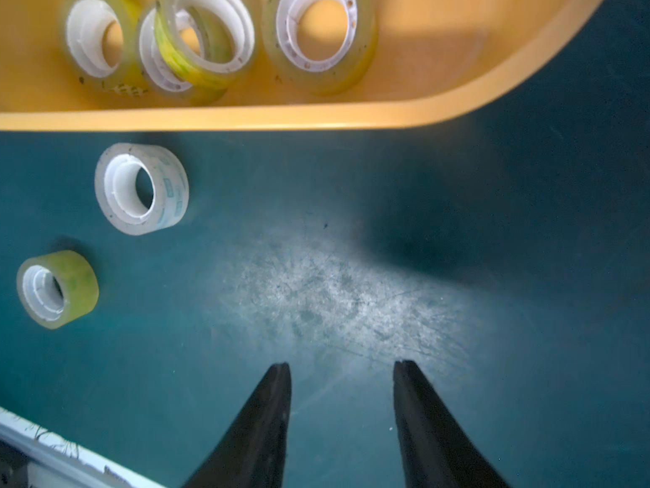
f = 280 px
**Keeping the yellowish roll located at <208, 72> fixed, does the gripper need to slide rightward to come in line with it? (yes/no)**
No

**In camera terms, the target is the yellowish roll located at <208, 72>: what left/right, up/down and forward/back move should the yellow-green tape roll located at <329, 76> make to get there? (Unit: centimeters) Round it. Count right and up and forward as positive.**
(-5, 0, 0)

